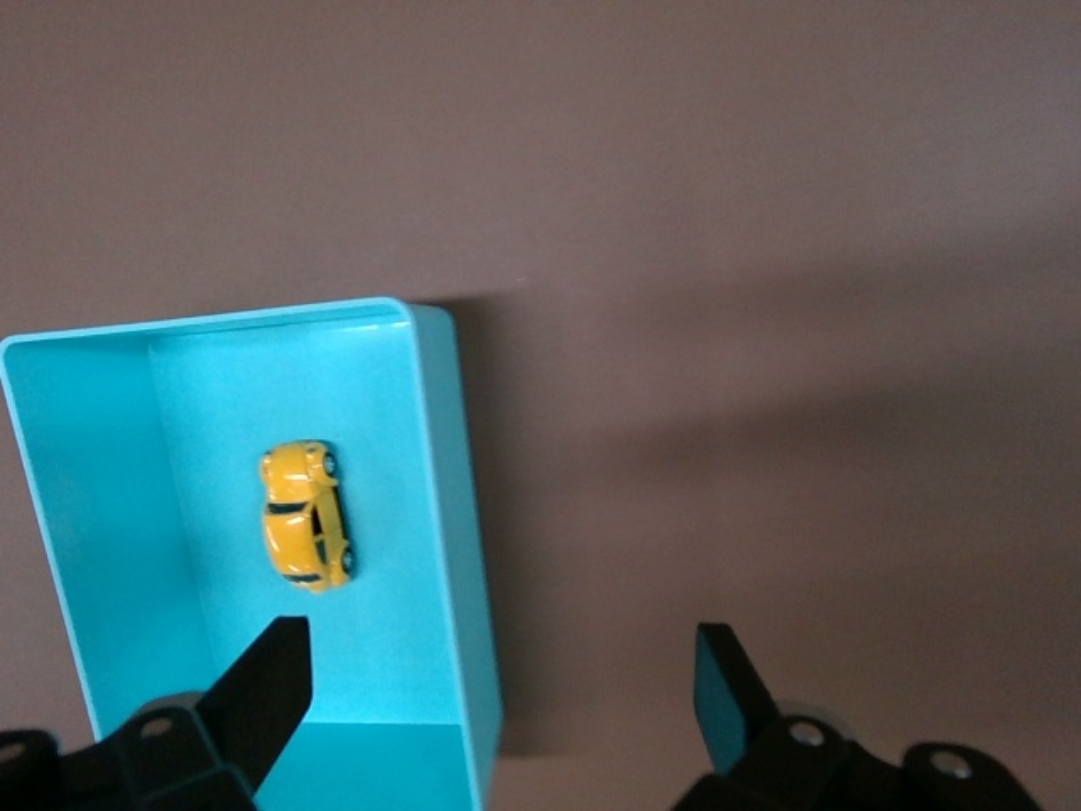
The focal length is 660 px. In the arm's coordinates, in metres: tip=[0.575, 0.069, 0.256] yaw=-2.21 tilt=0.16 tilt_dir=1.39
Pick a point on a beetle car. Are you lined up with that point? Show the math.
Beetle car: at (304, 516)
Where the gripper would land: (589, 445)
Offset right in the image ≈ -0.182 m
Offset up in the image ≈ -0.044 m
Image right, in the arm's axes = (cos(yaw), sin(yaw)) = (cos(-2.21), sin(-2.21)) = (-0.597, -0.803)
Image up, in the arm's axes = (-sin(yaw), cos(yaw)) = (0.803, -0.597)
Move = offset right × image right + offset up × image up = -0.182 × (-0.597, -0.803) + (-0.044) × (0.803, -0.597) = (0.073, 0.172) m
Target = tip + move = (0.575, 0.069) + (0.073, 0.172) = (0.648, 0.241) m
Distance to move = √(0.073² + 0.172²) = 0.187 m
Lined up (within 0.02 m)? 0.187 ≥ 0.02, so no
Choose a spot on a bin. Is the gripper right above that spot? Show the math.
Bin: at (443, 507)
Where the gripper would land: (589, 445)
Offset right in the image ≈ -0.068 m
Offset up in the image ≈ -0.014 m
Image right, in the arm's axes = (cos(yaw), sin(yaw)) = (cos(-2.21), sin(-2.21)) = (-0.597, -0.803)
Image up, in the arm's axes = (-sin(yaw), cos(yaw)) = (0.803, -0.597)
Move = offset right × image right + offset up × image up = -0.068 × (-0.597, -0.803) + (-0.014) × (0.803, -0.597) = (0.029, 0.063) m
Target = tip + move = (0.575, 0.069) + (0.029, 0.063) = (0.604, 0.132) m
Distance to move = √(0.029² + 0.063²) = 0.069 m
Lined up (within 0.02 m)? 0.069 ≥ 0.02, so no
